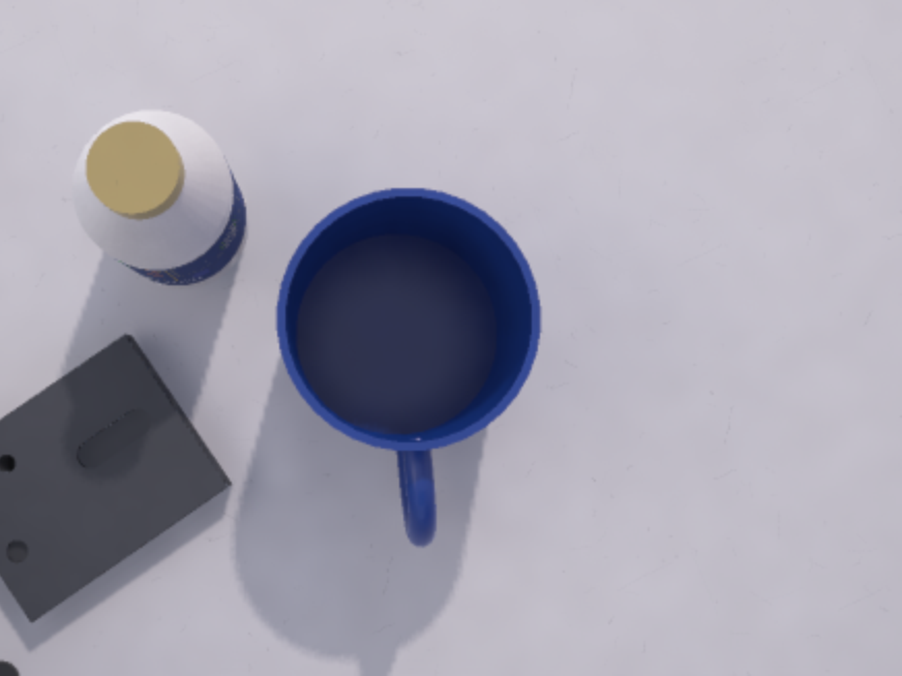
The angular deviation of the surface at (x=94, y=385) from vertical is 90 deg.
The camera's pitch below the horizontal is 84 deg.
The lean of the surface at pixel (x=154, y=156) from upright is 90 deg.
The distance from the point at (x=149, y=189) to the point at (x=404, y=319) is 0.150 metres.
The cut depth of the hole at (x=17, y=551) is 0.004 metres.
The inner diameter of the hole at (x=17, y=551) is 0.009 metres.
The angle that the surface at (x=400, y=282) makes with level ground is 0 deg.
